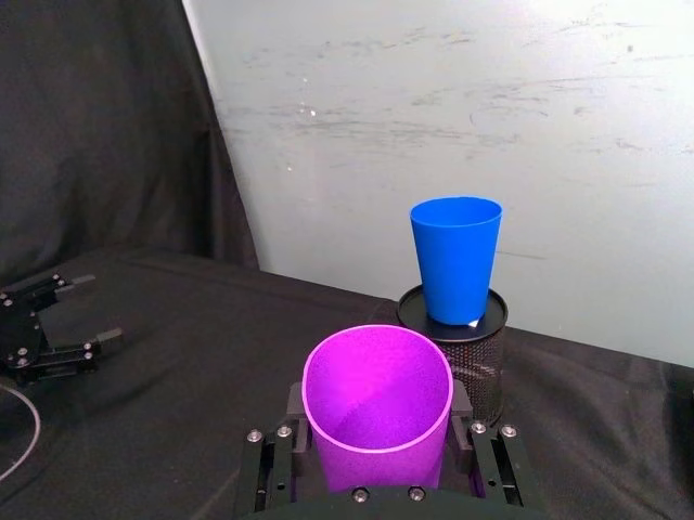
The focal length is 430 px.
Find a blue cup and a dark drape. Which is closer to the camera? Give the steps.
Blue cup: pixel (453, 228), depth ≈ 27.3 cm
Dark drape: pixel (114, 157), depth ≈ 77.2 cm
Depths: 27.3 < 77.2
Answer: blue cup
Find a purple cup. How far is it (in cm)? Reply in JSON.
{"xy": [376, 387], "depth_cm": 17.5}
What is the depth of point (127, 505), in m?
0.320
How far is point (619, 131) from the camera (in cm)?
54.6
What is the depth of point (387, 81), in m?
0.696
